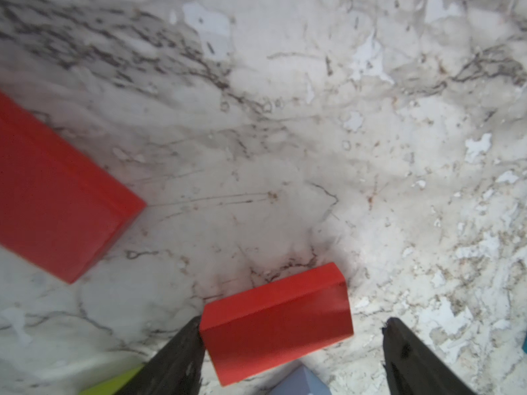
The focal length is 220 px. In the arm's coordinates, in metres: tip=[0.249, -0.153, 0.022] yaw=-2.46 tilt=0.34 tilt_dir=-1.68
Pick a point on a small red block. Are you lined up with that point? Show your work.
Small red block: pixel (274, 321)
Going straight down, the gripper lands at: (293, 326)
Offset right in the image ≈ -0.008 m
Offset up in the image ≈ 0.006 m
Image right, in the arm's axes = (cos(yaw), sin(yaw)) = (cos(-2.46), sin(-2.46)) = (-0.777, -0.630)
Image up, in the arm's axes = (-sin(yaw), cos(yaw)) = (0.630, -0.777)
Move = offset right × image right + offset up × image up = -0.008 × (-0.777, -0.630) + 0.006 × (0.630, -0.777) = (0.010, 0.000) m
New position = tip + move = (0.249, -0.153) + (0.010, 0.000) = (0.259, -0.153) m
Distance to move = √(0.010² + 0.000²) = 0.010 m
Lined up (within 0.02 m)? 0.010 < 0.02, so yes
